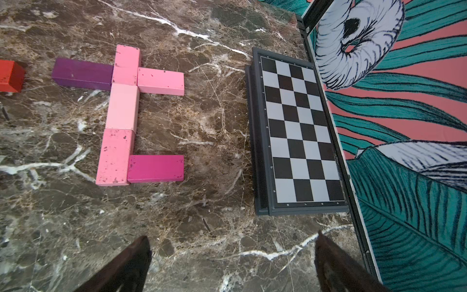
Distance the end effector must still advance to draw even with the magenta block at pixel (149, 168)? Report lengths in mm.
99 millimetres
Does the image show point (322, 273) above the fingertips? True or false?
false
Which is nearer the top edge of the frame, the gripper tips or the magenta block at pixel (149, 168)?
the magenta block at pixel (149, 168)
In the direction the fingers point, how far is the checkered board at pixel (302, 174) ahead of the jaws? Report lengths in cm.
12.8 centimetres
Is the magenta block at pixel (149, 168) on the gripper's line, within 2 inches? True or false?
false
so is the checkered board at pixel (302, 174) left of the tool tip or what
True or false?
false
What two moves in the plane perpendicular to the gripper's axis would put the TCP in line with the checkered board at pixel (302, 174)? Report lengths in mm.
right 97 millimetres; down 43 millimetres
